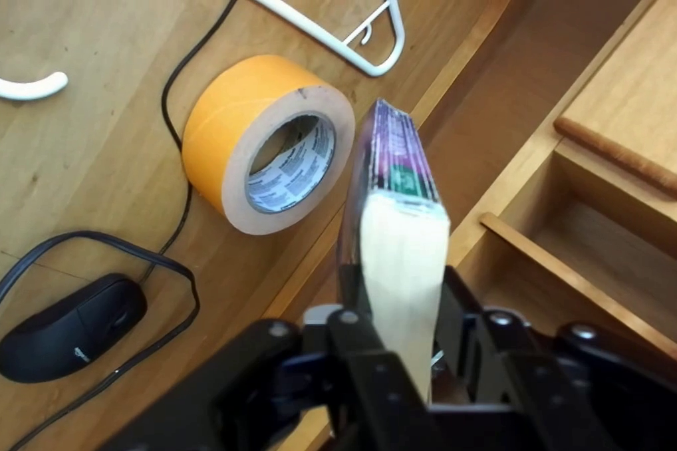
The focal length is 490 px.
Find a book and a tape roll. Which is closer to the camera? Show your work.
Book: pixel (405, 239), depth ≈ 15.7 cm
Tape roll: pixel (231, 132), depth ≈ 29.5 cm
Depths: 15.7 < 29.5
Closer: book
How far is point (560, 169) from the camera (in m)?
0.35
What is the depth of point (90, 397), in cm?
42.8
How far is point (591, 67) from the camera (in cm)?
30.8
